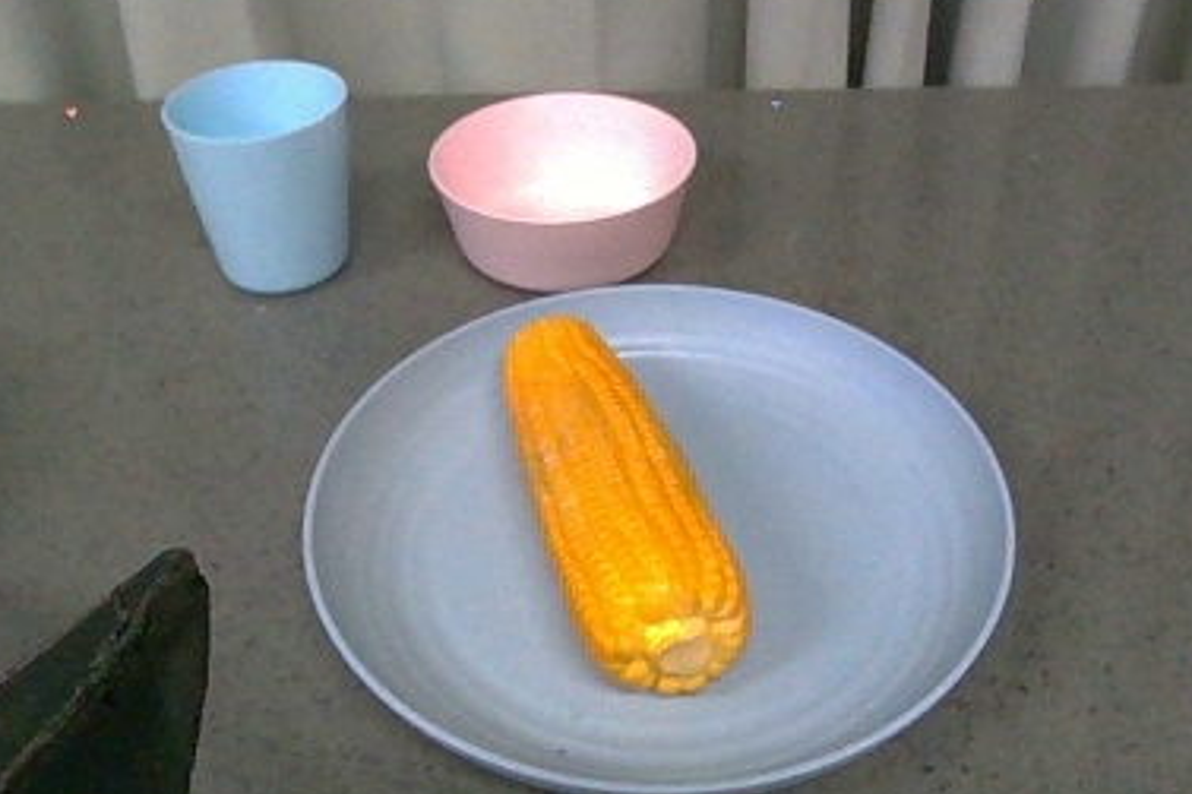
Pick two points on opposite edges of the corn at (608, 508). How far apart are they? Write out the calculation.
Real size ≈ 4.8 cm
Edges: (548, 539), (689, 468)
Size in the image = √((689 − 548)² + (539 − 468)²) = 158 px
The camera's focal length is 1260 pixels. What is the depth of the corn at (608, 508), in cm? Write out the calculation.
Distance from the camera = focal length × real size ÷ size in the image = 1260 × 4.8 ÷ 158 = 38.3 cm
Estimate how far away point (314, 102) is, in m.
0.55
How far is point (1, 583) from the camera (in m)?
0.41
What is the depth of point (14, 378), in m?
0.51
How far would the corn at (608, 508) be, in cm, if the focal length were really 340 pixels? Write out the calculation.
Distance from the camera = focal length × real size ÷ size in the image = 340 × 4.8 ÷ 158 = 10.3 cm
